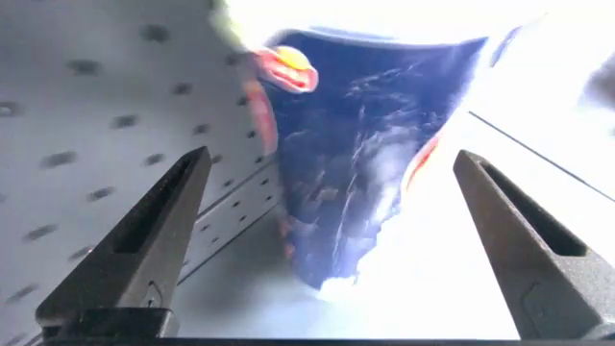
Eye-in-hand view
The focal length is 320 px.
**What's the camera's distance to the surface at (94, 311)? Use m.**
0.062 metres.

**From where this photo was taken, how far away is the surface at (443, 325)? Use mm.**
198 millimetres.

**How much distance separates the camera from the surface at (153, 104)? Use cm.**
11.6 centimetres.

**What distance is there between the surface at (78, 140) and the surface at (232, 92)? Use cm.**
6.1 centimetres.

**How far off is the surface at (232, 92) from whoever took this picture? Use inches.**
5.4 inches.

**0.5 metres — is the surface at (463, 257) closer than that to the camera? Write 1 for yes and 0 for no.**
1

